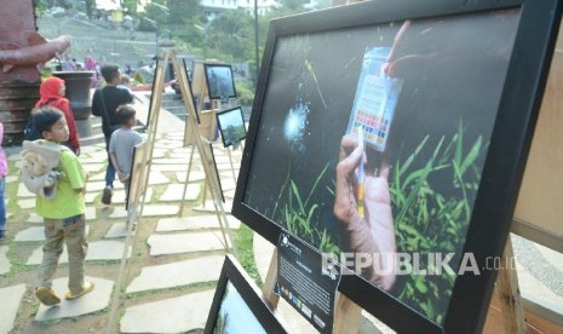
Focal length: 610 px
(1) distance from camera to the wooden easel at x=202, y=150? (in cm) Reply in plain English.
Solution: The wooden easel at x=202, y=150 lies at roughly 397.2 centimetres from the camera.
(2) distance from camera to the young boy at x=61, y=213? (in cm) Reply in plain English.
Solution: The young boy at x=61, y=213 lies at roughly 362.2 centimetres from the camera.
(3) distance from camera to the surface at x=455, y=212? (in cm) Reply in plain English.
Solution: The surface at x=455, y=212 lies at roughly 147.8 centimetres from the camera.
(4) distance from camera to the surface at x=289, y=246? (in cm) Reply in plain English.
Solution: The surface at x=289, y=246 lies at roughly 187.2 centimetres from the camera.
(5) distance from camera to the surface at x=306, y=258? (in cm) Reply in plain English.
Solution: The surface at x=306, y=258 lies at roughly 181.1 centimetres from the camera.
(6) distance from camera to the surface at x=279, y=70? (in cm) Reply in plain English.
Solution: The surface at x=279, y=70 lies at roughly 202.1 centimetres from the camera.
